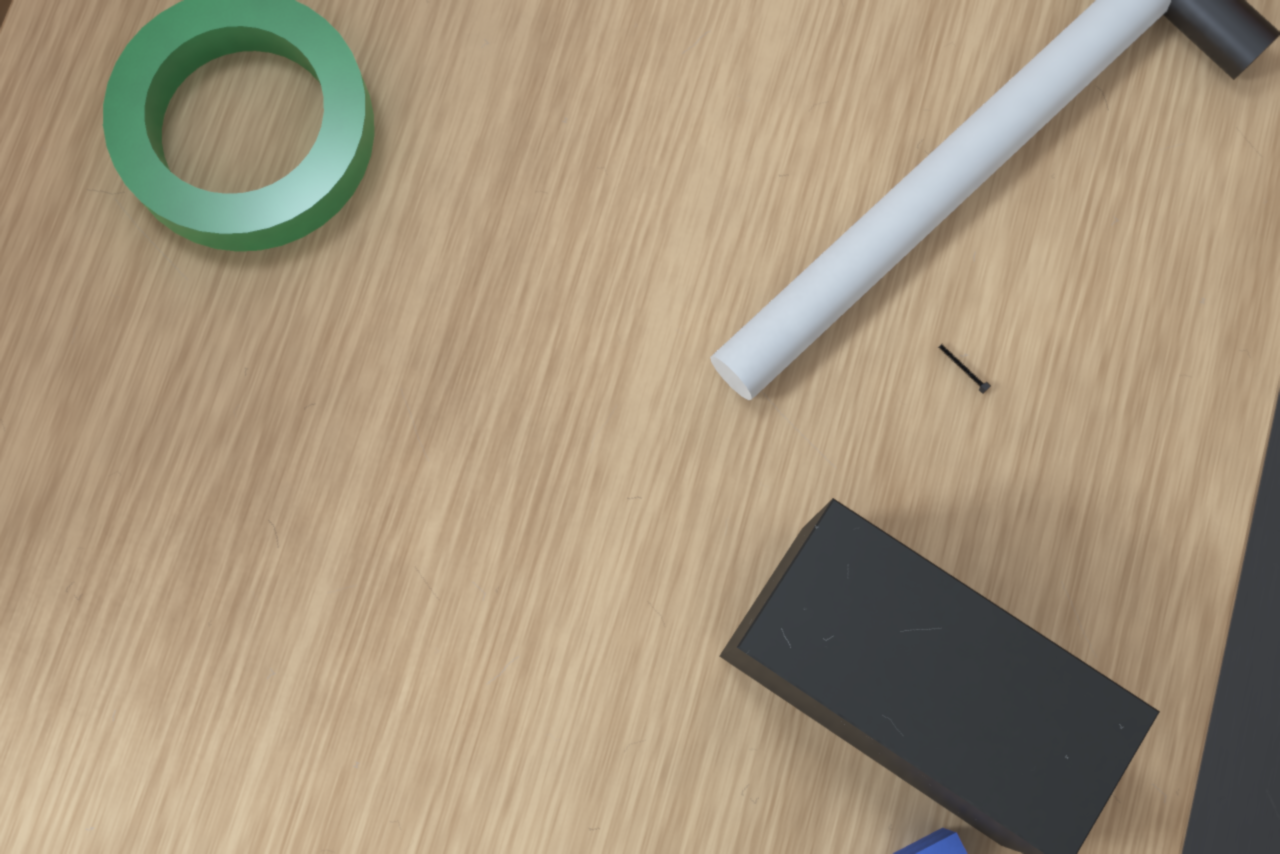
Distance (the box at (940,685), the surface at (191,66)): 0.41 metres
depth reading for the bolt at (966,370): 0.61 metres
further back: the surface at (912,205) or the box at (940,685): The surface at (912,205)
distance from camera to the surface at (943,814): 0.58 metres
